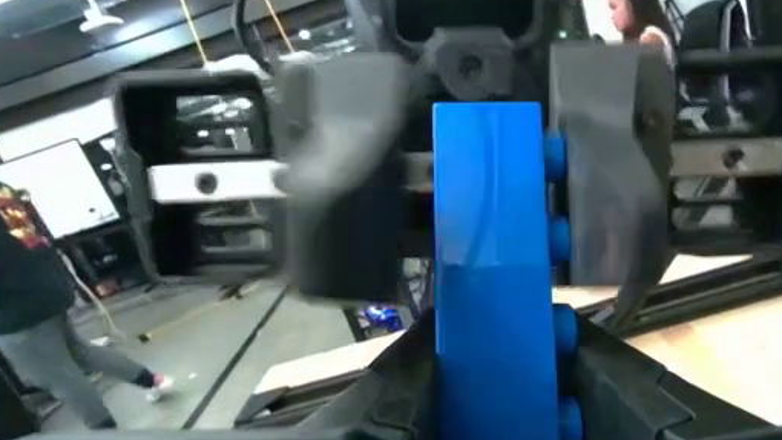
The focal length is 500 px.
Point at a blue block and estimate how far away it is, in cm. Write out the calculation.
Location: (492, 290)
Edge pixels: (434, 295), (551, 292)
Size in the image = sqrt((551 - 434)^2 + (295 - 292)^2) = 117 px
Physical size: about 2.0 cm
Distance from the camera = focal length * physical size / size in the image = 500 * 2.0 / 117 = 8.5 cm
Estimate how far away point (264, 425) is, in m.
0.653
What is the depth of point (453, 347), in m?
0.082
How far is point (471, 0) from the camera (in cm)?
15.2
